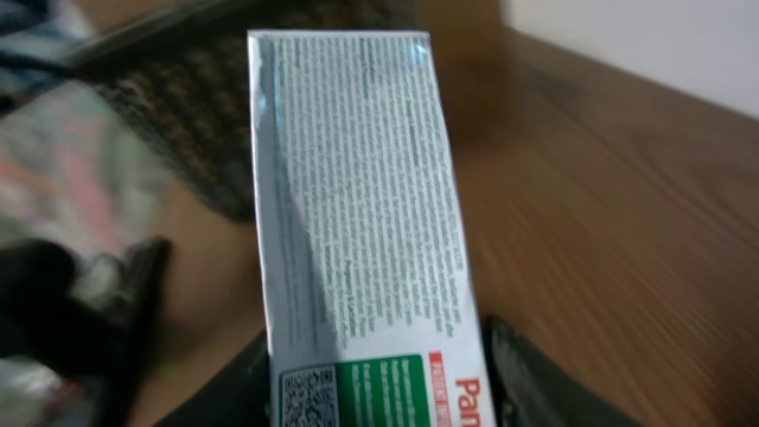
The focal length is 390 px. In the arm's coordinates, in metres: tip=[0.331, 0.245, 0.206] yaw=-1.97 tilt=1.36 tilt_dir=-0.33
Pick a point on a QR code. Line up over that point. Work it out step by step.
QR code: pixel (310, 399)
Going straight down, the gripper lands at: (375, 353)
Gap right in the picture ≈ -0.009 m
Gap up in the picture ≈ -0.017 m
Picture right, in the arm's axes = (cos(yaw), sin(yaw)) = (cos(-1.97), sin(-1.97)) = (-0.389, -0.921)
Picture up, in the arm's axes = (-sin(yaw), cos(yaw)) = (0.921, -0.389)
Move = gap right × picture right + gap up × picture up = -0.009 × (-0.389, -0.921) + (-0.017) × (0.921, -0.389) = (-0.012, 0.015) m
Goal = tip + move = (0.331, 0.245) + (-0.012, 0.015) = (0.319, 0.260) m
Distance to move = √((-0.012)² + 0.015²) = 0.019 m
Lined up to begin with (within 0.02 m)? 0.019 < 0.02, so yes
